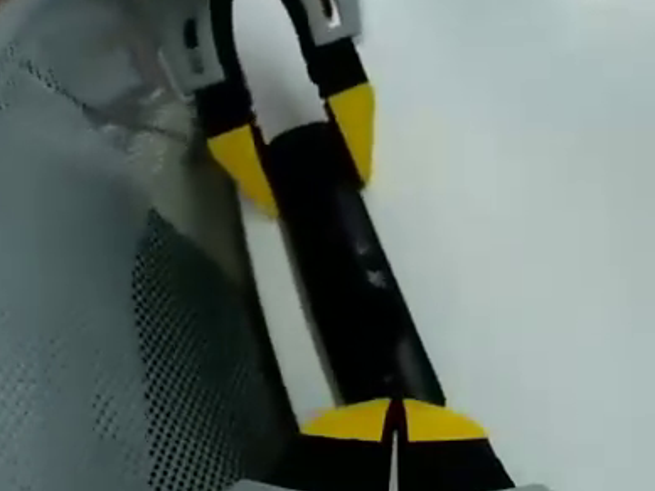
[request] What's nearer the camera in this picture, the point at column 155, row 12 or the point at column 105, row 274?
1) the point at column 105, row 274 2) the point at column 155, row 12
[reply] 2
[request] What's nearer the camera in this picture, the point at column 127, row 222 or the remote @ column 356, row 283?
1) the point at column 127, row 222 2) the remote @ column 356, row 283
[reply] 2
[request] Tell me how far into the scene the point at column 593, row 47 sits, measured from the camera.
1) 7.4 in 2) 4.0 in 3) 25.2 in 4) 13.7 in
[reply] 1
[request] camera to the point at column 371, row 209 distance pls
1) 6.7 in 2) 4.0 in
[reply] 1
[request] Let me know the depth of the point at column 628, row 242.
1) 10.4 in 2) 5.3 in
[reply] 2
